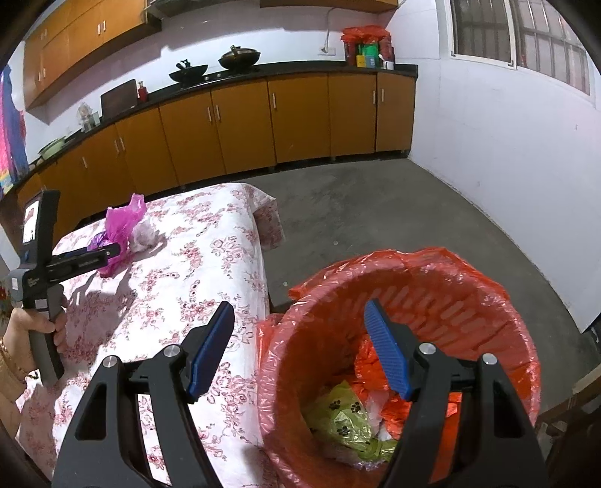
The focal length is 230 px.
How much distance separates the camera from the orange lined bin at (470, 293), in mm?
Roughly 210mm from the viewpoint.
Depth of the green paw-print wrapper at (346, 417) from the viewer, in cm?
23.2cm from the camera.
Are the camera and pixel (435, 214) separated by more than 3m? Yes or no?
No
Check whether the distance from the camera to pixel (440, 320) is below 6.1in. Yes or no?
No
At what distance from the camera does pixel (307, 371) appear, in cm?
It's roughly 20.6cm from the lens.
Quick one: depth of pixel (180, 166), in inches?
Its depth is about 56.4in.
